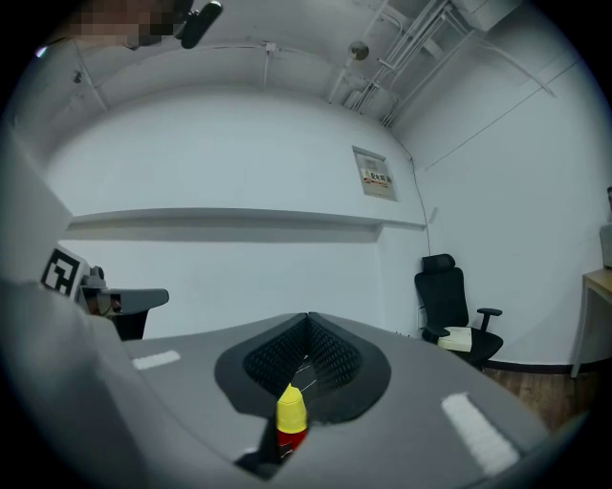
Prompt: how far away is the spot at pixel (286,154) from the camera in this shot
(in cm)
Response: I'd say 91.9 cm.

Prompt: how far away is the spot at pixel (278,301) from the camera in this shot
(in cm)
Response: I'd say 84.1 cm.

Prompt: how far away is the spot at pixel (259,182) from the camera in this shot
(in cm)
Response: I'd say 81.0 cm.

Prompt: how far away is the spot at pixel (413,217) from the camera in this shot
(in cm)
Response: I'd say 120.1 cm.

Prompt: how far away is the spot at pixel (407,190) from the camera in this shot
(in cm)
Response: I'd say 127.8 cm.

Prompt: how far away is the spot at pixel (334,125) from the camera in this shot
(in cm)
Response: I'd say 117.7 cm.

